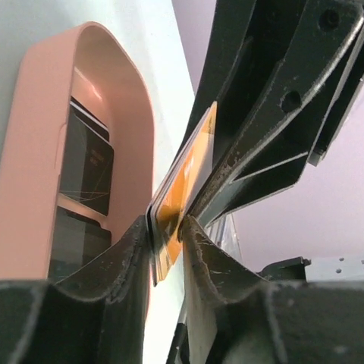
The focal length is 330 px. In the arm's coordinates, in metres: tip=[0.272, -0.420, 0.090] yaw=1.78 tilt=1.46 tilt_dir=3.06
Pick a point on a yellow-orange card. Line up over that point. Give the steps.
Yellow-orange card: pixel (189, 170)
Spot straight below the gripper: (49, 234)
Offset right in the image ≈ -0.014 m (as if seen from straight overhead; perspective puts the point's pixel right of the landing spot)
Offset up in the image ≈ 0.017 m
Image right, in the arm's axes = (cos(yaw), sin(yaw)) = (cos(1.78), sin(1.78)) = (-0.208, 0.978)
Image up, in the arm's axes = (-sin(yaw), cos(yaw)) = (-0.978, -0.208)
Move = offset right * image right + offset up * image up = -0.014 * (-0.208, 0.978) + 0.017 * (-0.978, -0.208) = (-0.014, -0.017) m
New position = tip + move = (0.272, -0.420) + (-0.014, -0.017) = (0.258, -0.437) m
Distance to move = sqrt((-0.014)^2 + (-0.017)^2) = 0.022 m
Lined up to begin with (within 0.02 m)? 0.022 >= 0.02, so no
